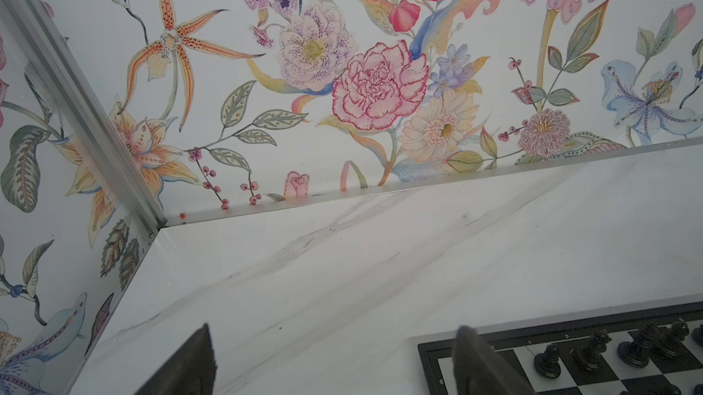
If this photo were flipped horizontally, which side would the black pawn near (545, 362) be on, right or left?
left
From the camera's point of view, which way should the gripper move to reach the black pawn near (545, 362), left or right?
right
